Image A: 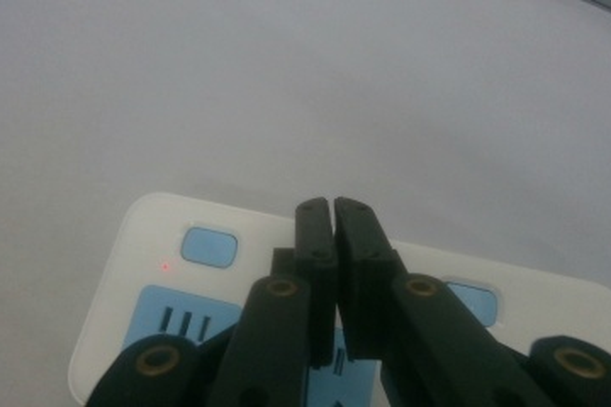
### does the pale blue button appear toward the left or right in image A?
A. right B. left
B

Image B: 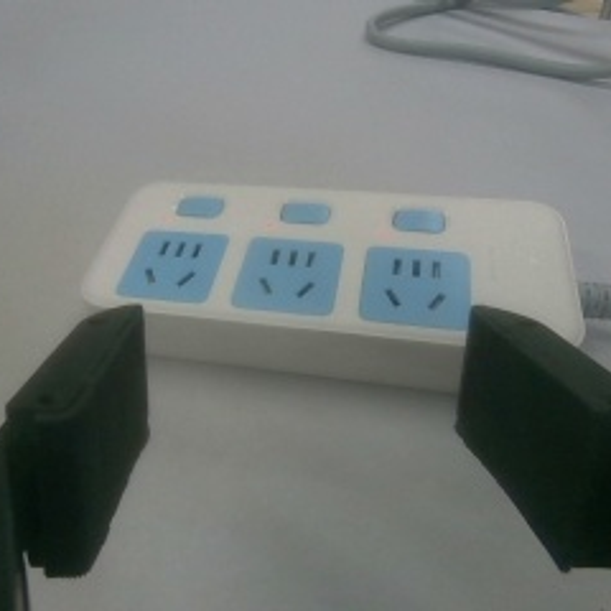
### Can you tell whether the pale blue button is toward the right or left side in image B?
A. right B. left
A

